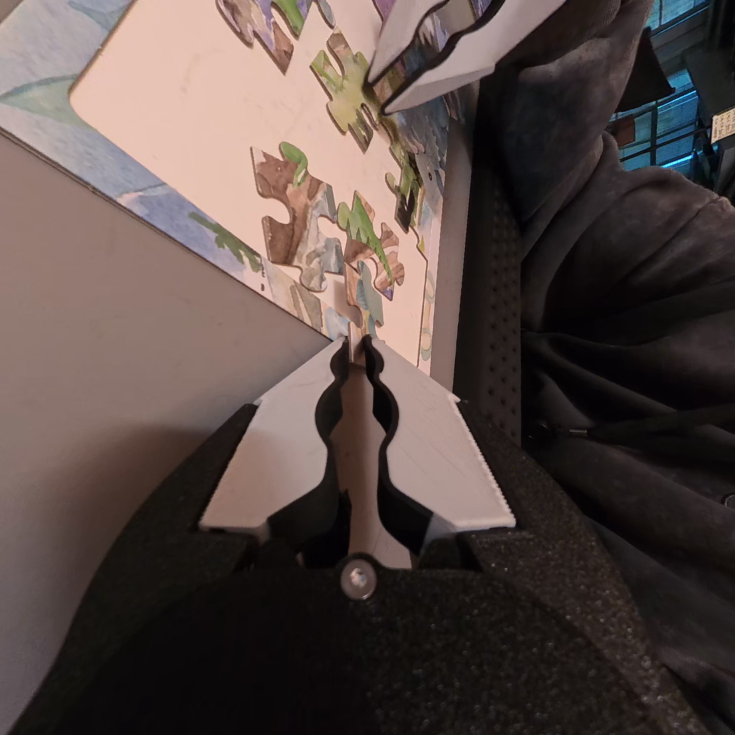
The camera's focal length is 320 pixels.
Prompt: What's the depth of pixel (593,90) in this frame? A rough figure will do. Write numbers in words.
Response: twenty-nine centimetres

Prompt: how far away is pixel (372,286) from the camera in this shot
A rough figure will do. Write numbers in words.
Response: nineteen centimetres

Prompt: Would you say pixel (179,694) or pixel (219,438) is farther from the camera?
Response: pixel (219,438)

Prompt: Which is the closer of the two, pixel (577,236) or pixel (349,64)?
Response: pixel (349,64)

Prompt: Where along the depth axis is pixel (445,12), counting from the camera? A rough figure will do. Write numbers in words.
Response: thirty-five centimetres

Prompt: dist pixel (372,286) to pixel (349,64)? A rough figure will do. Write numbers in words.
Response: thirteen centimetres

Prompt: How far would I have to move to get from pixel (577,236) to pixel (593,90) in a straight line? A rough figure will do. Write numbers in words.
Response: fourteen centimetres

